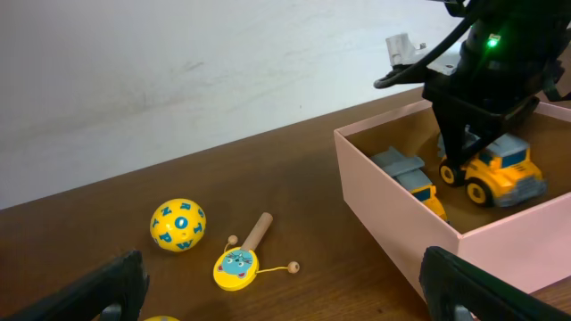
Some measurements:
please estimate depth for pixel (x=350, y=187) 33.4 cm
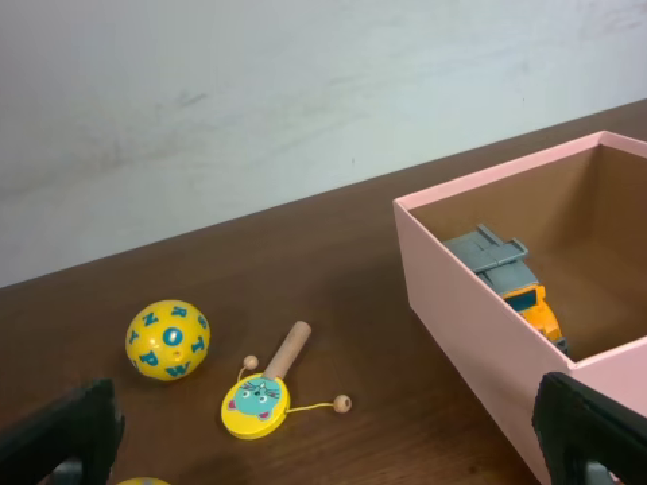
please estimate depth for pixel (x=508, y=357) 22.0 cm
